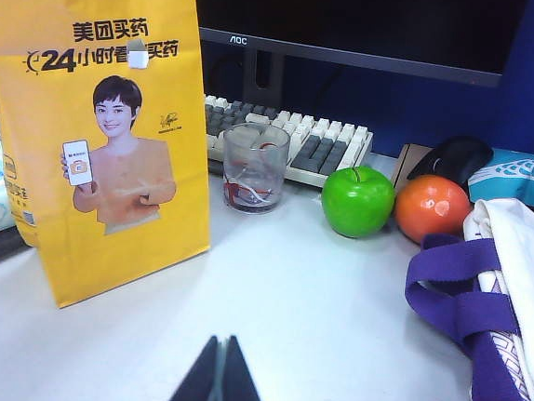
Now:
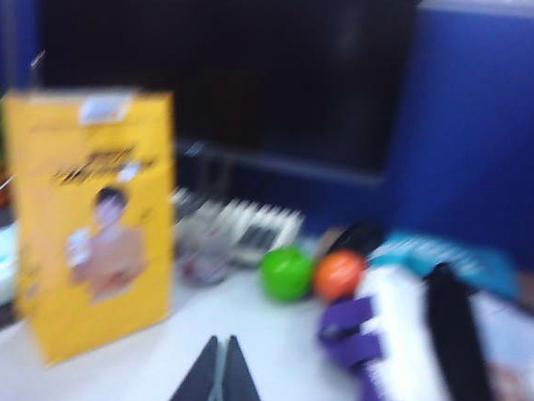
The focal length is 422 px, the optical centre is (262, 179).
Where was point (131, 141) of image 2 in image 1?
[139, 9]
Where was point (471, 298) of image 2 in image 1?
out of view
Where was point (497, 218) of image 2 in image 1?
out of view
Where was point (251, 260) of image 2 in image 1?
[313, 180]
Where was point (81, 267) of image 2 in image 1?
[85, 188]
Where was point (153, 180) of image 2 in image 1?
[174, 72]
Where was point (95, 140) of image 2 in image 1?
[84, 2]
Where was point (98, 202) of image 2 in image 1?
[98, 99]
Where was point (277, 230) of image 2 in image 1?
[345, 144]
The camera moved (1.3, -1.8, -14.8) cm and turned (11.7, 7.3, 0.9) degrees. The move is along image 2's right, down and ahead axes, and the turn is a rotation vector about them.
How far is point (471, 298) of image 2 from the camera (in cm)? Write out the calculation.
Same point in image 1: out of view, so can't triangulate
Depth by eye ≈ 54.6 cm
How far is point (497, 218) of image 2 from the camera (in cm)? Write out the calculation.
Same point in image 1: out of view, so can't triangulate
Depth by eye ≈ 72.8 cm
